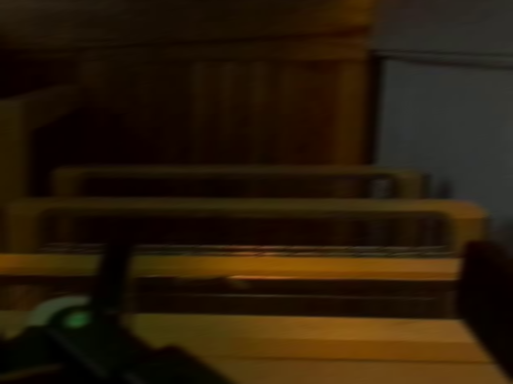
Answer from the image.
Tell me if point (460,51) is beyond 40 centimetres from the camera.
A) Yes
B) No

A

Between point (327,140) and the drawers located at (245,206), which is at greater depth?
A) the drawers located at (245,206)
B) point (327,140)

B

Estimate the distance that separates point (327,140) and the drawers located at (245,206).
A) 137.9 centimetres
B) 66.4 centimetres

B

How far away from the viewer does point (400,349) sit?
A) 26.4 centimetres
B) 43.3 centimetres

B

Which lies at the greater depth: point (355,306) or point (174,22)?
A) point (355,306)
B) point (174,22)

B

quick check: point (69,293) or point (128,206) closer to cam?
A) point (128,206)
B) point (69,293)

B

